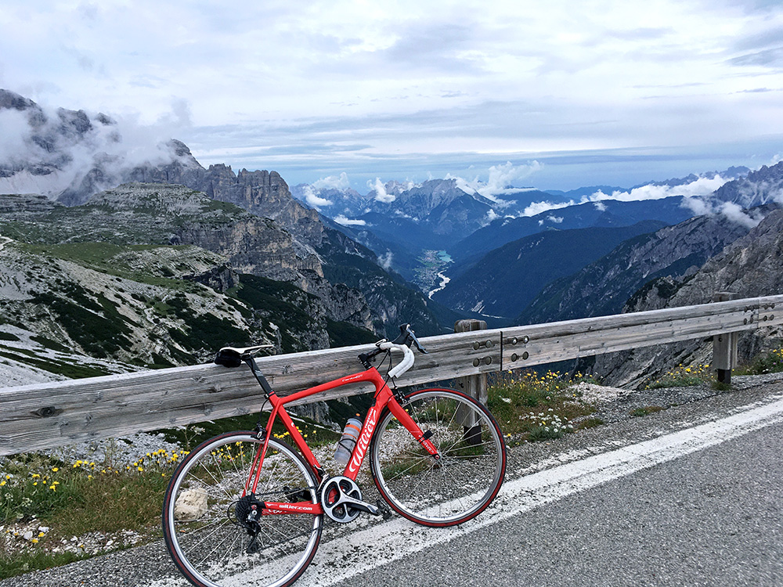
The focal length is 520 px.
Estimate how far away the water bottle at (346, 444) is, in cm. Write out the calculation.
Edge pixels: (358, 416), (339, 464)
Real size ≈ 40.5 cm
Apparent size = sqrt((358 - 339)^2 + (464 - 416)^2) = 52 px
Depth = focal length * real size / apparent size = 520 * 40.5 / 52 = 405.0 cm
